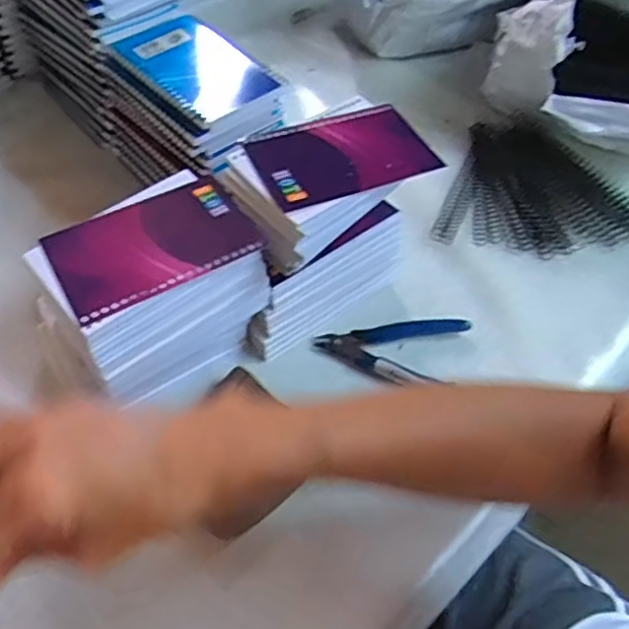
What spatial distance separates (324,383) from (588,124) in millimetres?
356

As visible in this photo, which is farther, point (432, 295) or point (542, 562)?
point (542, 562)

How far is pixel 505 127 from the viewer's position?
67.5cm

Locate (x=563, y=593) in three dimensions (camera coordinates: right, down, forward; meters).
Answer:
(0.196, 0.219, 0.572)

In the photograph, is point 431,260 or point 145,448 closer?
point 145,448

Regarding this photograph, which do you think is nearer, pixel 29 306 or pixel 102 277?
pixel 102 277

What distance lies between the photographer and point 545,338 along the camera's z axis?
54.7 centimetres

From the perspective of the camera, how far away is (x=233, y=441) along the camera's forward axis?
292 mm

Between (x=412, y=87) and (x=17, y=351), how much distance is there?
0.49m

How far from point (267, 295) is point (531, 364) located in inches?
8.44

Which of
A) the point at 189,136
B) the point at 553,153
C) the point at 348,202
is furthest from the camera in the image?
the point at 553,153

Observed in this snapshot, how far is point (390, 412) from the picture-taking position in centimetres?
33.7

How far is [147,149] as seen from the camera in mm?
553

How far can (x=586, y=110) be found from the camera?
623 millimetres

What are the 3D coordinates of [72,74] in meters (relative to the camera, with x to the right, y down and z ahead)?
(-0.230, -0.229, 0.590)

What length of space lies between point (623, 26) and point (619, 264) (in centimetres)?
27.2

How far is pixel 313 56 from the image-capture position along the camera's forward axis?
0.73 meters

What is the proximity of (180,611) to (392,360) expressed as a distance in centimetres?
22.1

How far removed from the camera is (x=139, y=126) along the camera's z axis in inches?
21.25

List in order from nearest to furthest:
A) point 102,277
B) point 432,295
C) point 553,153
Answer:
1. point 102,277
2. point 432,295
3. point 553,153

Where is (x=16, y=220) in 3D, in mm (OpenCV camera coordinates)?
(-255, -81, 537)

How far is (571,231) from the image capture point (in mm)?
610

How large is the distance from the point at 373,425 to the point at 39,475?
151mm
